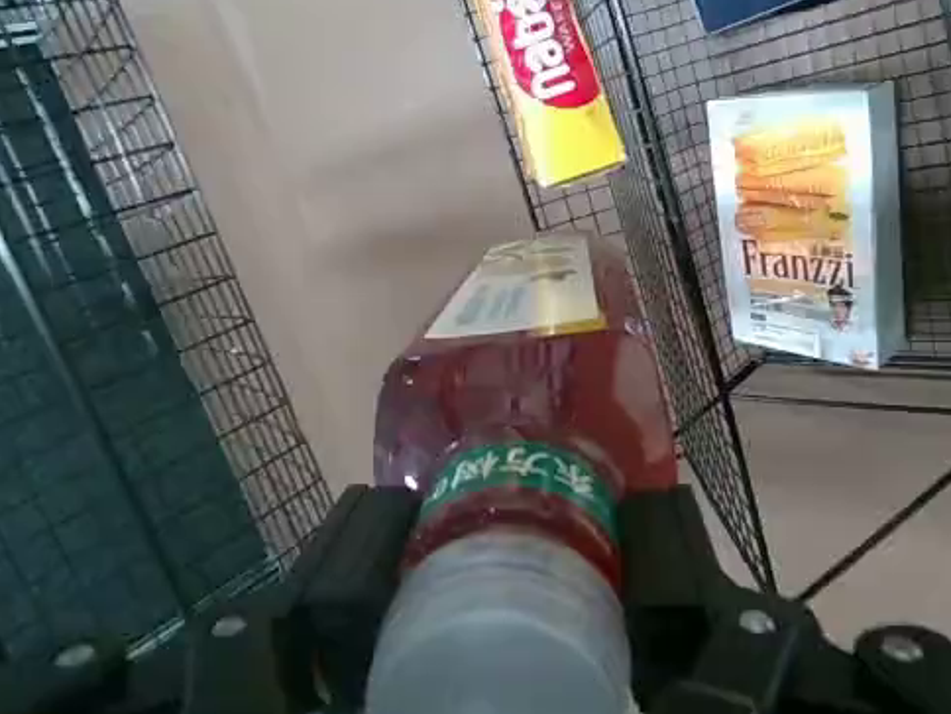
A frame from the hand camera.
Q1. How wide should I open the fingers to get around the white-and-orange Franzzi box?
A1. I'd estimate 103 millimetres.

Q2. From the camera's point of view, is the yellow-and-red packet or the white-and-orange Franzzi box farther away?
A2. the white-and-orange Franzzi box

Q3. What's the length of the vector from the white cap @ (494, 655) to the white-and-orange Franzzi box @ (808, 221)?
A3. Somewhere around 368 millimetres.

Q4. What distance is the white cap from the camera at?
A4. Close to 97 millimetres.

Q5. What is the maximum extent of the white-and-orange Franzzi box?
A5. Best guess, 158 millimetres.

